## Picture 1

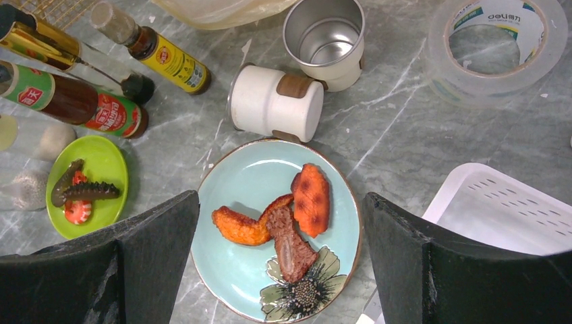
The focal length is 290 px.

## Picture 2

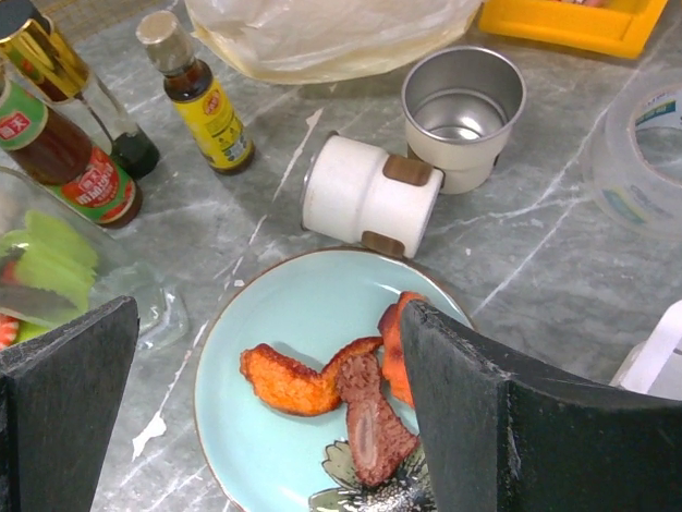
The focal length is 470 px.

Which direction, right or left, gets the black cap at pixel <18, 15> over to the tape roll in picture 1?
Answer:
right
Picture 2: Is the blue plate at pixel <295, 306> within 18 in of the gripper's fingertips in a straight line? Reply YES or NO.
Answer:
YES
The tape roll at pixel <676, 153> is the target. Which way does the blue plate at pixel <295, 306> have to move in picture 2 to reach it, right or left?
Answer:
right
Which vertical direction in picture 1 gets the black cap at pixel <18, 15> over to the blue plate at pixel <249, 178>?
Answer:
down
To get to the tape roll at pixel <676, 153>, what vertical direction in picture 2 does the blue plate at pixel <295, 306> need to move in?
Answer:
up
